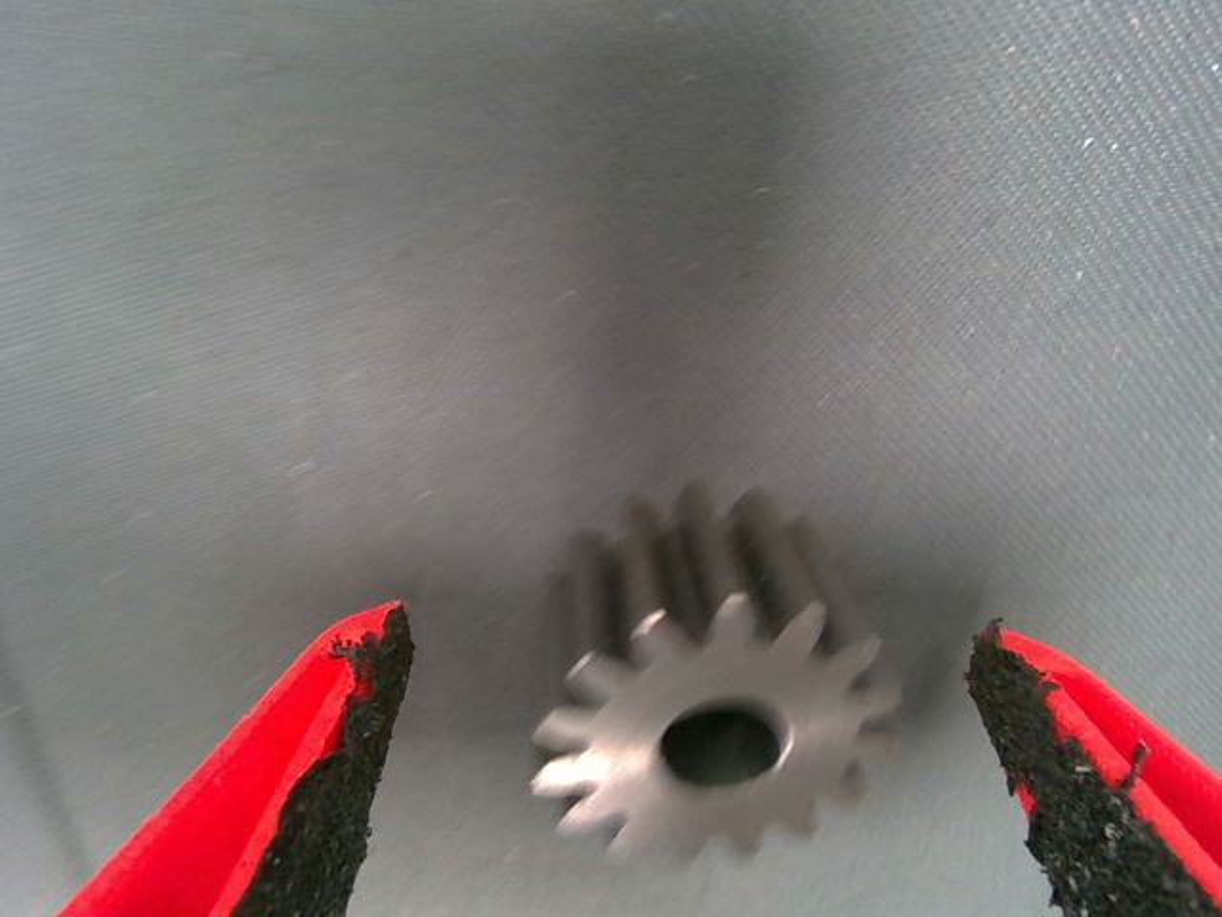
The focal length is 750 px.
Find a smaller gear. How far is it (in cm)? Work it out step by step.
Position in the image: (716, 717)
Endpoints: (684, 855), (768, 501)
Size in the image = √((768 − 684)² + (855 − 501)²) = 364 px
Physical size ≈ 4.6 cm
Depth = focal length × physical size ÷ size in the image = 750 × 4.6 ÷ 364 = 9.5 cm
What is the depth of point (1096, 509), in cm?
11.0
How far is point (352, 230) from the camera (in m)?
0.083
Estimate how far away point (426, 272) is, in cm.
8.5
